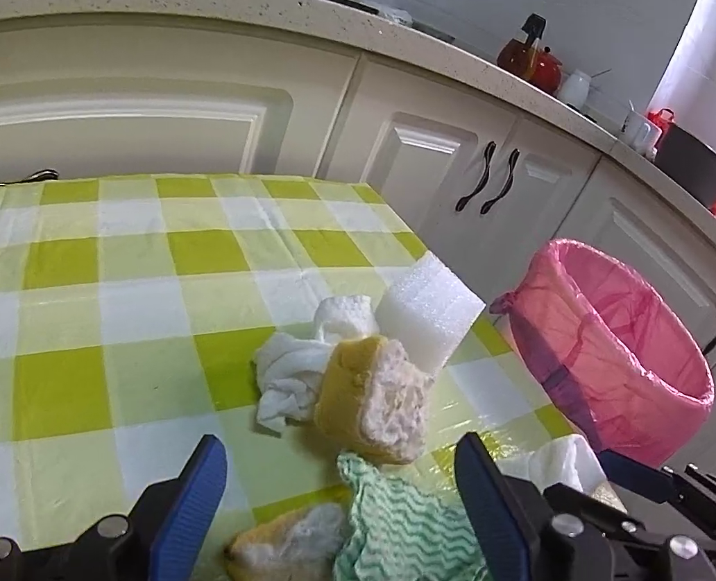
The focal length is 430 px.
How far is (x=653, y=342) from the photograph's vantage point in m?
0.433

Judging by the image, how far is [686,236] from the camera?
62.0 cm

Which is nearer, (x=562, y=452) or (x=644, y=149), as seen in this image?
(x=562, y=452)

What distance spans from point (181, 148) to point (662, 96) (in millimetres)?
1125

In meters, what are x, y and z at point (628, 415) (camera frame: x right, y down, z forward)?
(0.225, 0.096, 0.292)

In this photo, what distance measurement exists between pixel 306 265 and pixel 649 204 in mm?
710

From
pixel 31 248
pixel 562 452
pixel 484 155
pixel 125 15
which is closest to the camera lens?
pixel 562 452

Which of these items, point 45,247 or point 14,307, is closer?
point 14,307

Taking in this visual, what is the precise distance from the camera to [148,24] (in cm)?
29.5

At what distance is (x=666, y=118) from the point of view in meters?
0.827

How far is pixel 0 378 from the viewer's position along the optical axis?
0.171m

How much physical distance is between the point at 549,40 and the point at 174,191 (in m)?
1.183

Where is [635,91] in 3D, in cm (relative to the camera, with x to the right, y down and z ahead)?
(69.9, -52.5, 83.4)

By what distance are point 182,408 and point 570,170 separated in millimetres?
810

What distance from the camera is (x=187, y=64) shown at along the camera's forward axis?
0.345m

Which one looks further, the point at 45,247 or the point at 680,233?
the point at 680,233

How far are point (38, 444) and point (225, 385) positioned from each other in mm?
111

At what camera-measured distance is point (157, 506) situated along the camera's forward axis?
0.266 feet

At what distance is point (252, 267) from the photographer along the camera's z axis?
319mm

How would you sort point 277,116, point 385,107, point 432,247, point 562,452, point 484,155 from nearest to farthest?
1. point 562,452
2. point 277,116
3. point 385,107
4. point 484,155
5. point 432,247

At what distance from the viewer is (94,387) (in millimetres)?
195

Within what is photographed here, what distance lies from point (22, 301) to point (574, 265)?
529mm

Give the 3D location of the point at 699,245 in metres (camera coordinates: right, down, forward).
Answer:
(0.624, -0.103, 0.597)
